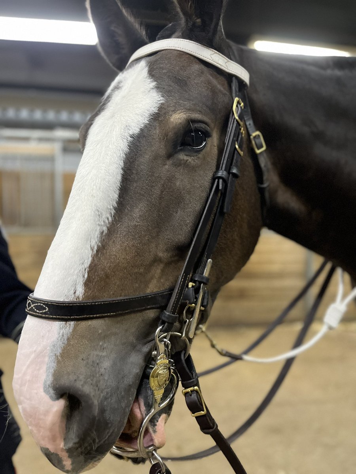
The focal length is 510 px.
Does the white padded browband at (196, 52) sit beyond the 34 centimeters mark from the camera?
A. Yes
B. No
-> A. Yes
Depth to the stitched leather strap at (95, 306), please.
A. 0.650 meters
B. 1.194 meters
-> A. 0.650 meters
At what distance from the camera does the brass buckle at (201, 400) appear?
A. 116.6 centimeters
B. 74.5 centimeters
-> B. 74.5 centimeters
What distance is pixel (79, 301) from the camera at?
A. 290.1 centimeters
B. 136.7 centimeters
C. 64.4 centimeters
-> C. 64.4 centimeters
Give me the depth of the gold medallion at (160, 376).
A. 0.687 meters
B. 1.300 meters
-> A. 0.687 meters
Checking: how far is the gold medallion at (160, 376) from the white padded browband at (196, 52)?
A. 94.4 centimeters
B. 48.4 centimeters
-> B. 48.4 centimeters
